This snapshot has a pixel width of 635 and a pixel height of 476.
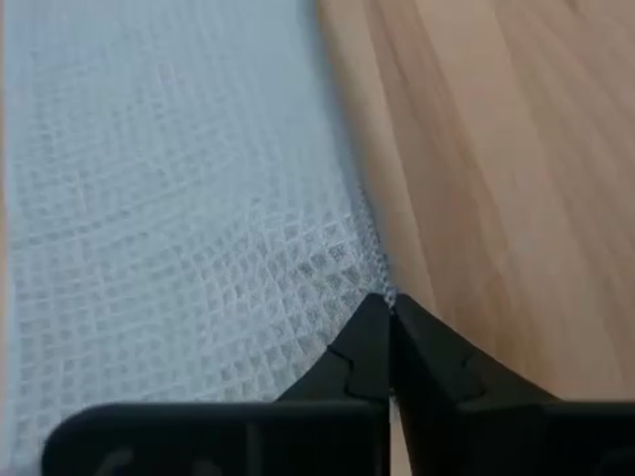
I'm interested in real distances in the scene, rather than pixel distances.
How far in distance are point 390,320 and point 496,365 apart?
0.026 meters

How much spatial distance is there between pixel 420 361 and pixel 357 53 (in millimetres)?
148

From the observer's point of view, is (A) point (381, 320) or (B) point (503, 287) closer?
(A) point (381, 320)

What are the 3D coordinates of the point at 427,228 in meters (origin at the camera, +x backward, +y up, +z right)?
(-0.153, 0.004, 0.040)

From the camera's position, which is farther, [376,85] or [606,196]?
[376,85]

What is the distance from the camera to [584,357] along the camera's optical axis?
125 millimetres

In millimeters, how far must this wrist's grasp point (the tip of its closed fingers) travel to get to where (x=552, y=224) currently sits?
72

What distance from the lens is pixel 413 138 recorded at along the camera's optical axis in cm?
16.3

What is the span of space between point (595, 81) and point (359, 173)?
90 millimetres

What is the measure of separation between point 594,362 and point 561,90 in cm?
9.4

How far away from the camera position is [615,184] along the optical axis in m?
0.133

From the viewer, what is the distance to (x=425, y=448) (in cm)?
7.2

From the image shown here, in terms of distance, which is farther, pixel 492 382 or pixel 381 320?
pixel 381 320

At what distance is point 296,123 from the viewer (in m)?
0.177

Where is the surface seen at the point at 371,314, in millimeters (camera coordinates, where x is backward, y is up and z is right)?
(-91, -16, 12)

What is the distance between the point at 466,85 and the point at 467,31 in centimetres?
2.4

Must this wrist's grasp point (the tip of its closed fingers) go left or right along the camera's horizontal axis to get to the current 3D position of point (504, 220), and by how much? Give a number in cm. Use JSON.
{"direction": "right", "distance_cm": 4.6}

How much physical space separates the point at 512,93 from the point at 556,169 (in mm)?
34

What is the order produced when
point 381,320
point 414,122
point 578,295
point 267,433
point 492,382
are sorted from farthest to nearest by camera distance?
point 414,122
point 578,295
point 381,320
point 492,382
point 267,433

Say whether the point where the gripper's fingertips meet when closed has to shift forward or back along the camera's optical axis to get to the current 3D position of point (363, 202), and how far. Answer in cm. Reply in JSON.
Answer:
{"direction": "forward", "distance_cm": 5.0}

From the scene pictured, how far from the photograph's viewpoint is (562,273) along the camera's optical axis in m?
0.133

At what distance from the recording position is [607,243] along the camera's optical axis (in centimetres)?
13.0

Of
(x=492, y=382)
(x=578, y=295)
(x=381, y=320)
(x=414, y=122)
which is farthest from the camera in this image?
(x=414, y=122)

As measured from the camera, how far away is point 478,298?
0.141 metres

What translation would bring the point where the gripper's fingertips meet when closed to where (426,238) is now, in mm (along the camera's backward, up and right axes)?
(-44, 20, 21)

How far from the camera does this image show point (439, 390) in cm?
6.2

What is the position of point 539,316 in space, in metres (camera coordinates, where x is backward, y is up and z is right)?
(-0.132, -0.025, 0.072)
